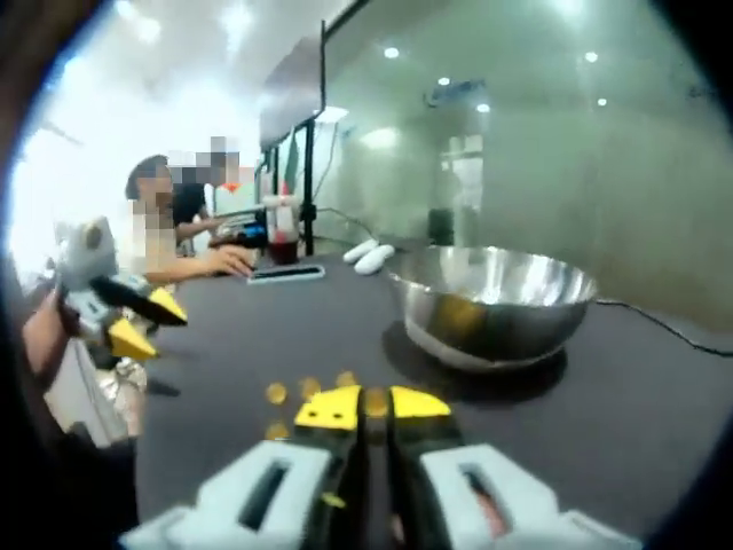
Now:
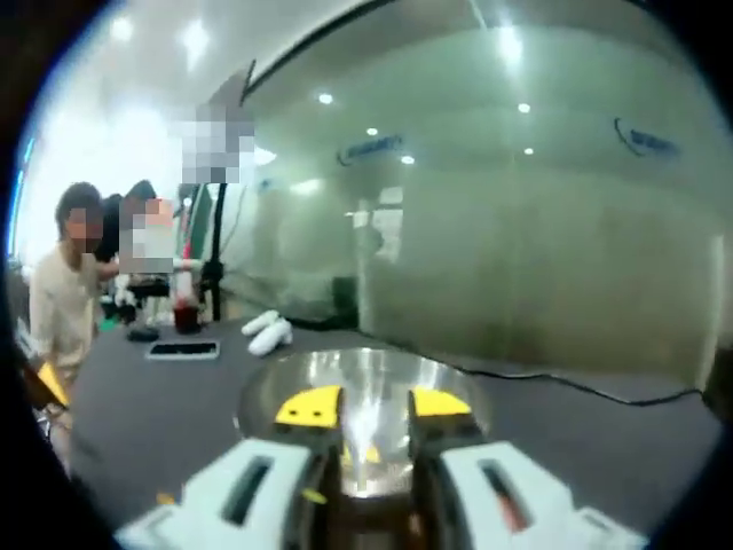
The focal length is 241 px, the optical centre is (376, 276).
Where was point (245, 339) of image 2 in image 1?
[347, 265]
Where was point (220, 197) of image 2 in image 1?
[308, 144]
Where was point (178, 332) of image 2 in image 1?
[277, 264]
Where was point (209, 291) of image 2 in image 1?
[303, 231]
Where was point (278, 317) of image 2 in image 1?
[379, 245]
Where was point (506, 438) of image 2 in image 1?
[594, 346]
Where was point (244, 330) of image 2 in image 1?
[345, 257]
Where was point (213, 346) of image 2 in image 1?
[317, 269]
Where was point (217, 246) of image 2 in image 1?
[309, 190]
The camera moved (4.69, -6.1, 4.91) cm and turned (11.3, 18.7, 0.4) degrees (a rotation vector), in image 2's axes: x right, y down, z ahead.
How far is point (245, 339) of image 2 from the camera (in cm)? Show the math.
In image 1: (347, 265)
Lens distortion: too large to triangulate
Depth ≈ 49.5 cm
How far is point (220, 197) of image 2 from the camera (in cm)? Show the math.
In image 1: (308, 144)
Lens distortion: too large to triangulate
Depth ≈ 72.6 cm
